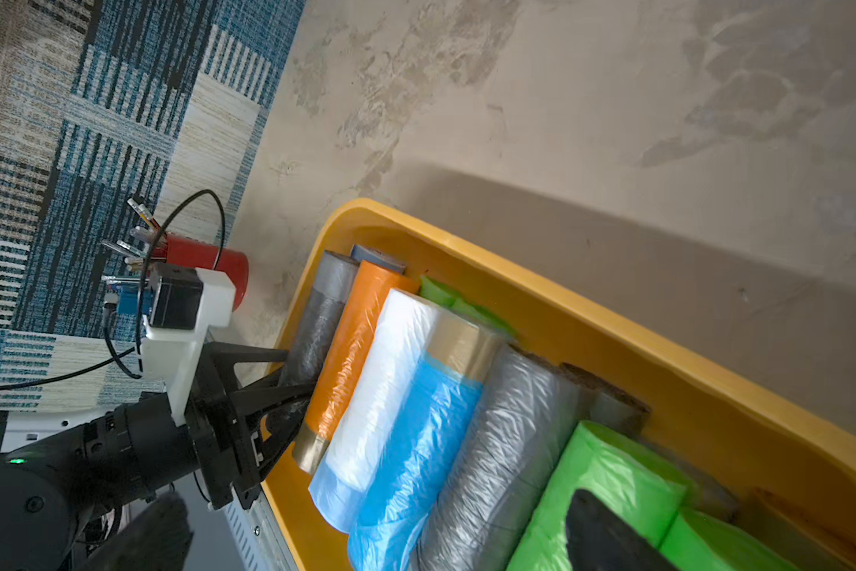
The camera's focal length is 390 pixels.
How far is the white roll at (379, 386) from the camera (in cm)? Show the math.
Physical size ~ 14.1 cm
Endpoints: (324, 516), (418, 297)
Size in pixels = sqrt((418 - 324)**2 + (516 - 297)**2) = 238 px
Distance from the camera = focal length * physical size / size in pixels = 390 * 14.1 / 238 = 23.1 cm
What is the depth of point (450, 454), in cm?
21.2
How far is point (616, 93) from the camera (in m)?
0.255
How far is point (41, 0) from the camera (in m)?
0.507
